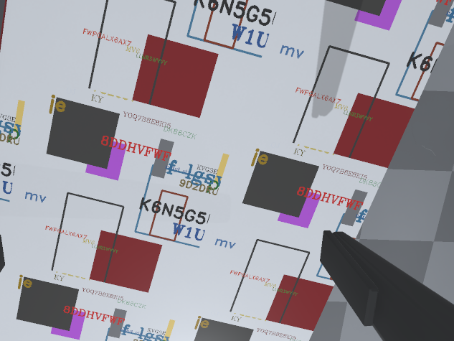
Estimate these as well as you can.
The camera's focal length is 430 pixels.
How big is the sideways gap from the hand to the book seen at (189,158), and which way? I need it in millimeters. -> Right: 10 mm
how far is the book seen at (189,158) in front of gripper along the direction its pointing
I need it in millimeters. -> 25 mm
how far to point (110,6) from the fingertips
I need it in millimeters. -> 81 mm
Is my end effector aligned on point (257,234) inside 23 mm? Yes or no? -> No
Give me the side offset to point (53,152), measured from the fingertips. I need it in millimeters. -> Left: 40 mm
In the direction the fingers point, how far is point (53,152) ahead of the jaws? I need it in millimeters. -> 26 mm
